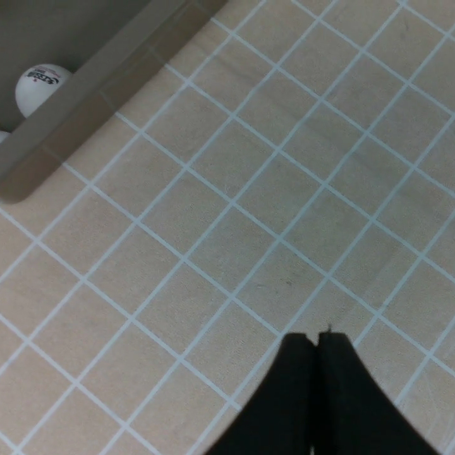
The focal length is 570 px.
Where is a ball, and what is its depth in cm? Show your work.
Pixel: (45, 76)
Edges: (17, 103), (57, 65)
Apparent size = √((57 - 17)² + (103 - 65)²) = 55 px
Physical size ≈ 3.2 cm
Distance = focal length × physical size / apparent size = 570 × 3.2 / 55 = 33.2 cm
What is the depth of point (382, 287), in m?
0.35
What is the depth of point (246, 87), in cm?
38.2
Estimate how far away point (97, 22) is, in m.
0.39
